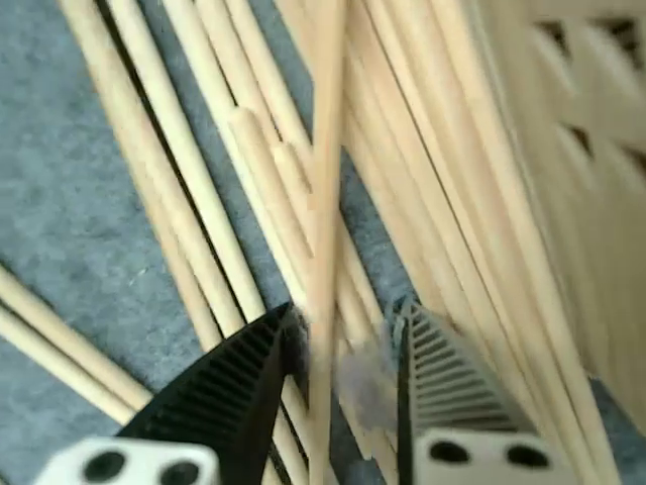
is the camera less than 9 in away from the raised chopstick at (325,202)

Yes.

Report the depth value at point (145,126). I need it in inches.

Its depth is about 4.2 in.

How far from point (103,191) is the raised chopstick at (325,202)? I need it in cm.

About 5.5 cm.

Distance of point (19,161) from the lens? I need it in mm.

109 mm, roughly.

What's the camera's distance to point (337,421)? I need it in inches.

Depth: 5.5 in.

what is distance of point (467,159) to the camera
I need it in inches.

Maybe 4.4 in.

